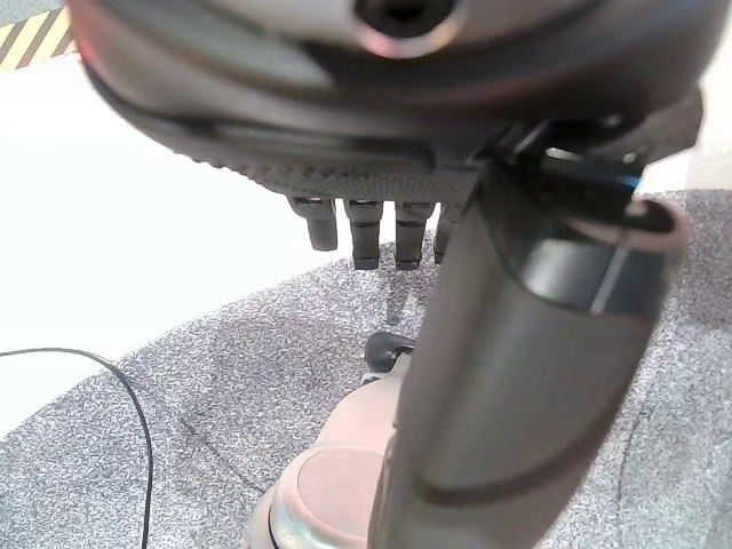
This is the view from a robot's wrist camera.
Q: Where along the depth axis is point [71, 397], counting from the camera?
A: roughly 51.1 cm
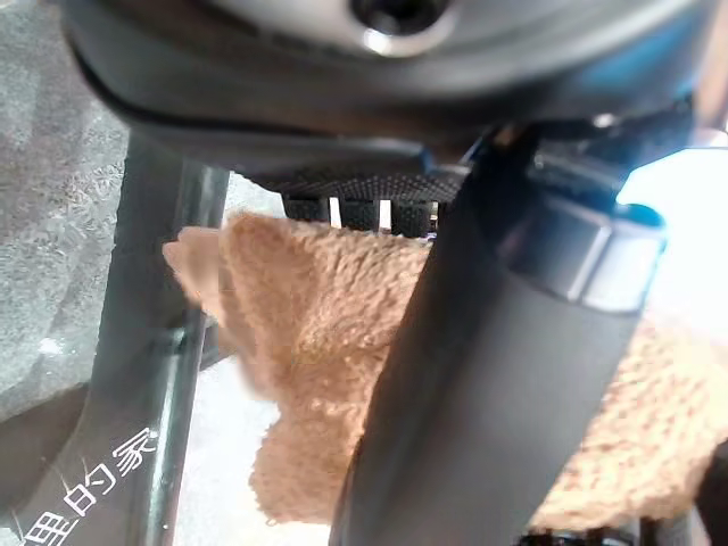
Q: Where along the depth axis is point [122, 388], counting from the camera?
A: roughly 24.4 cm
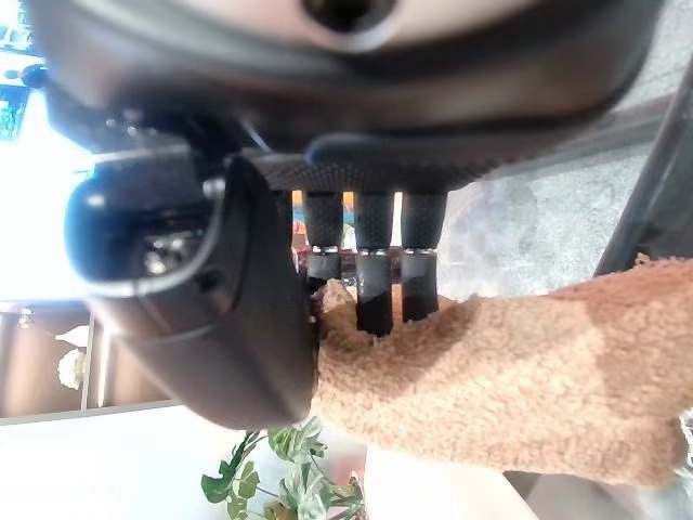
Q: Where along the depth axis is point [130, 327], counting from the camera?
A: roughly 6.6 cm
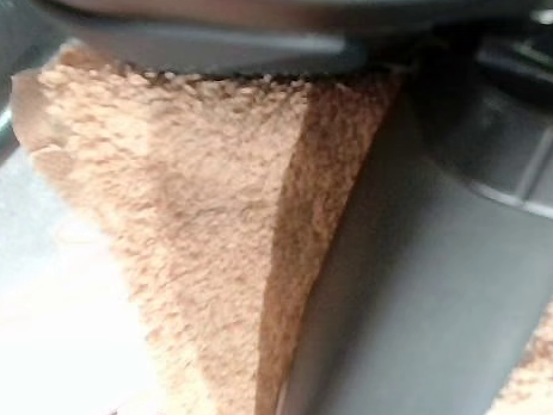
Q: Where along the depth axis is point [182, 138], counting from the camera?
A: roughly 9.4 cm
